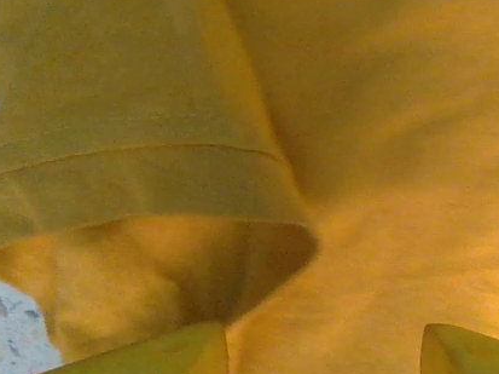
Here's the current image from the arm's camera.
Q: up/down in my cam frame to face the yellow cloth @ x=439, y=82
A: Up.
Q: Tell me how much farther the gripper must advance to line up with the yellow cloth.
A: 5.5 cm.
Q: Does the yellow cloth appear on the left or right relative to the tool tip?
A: Right.
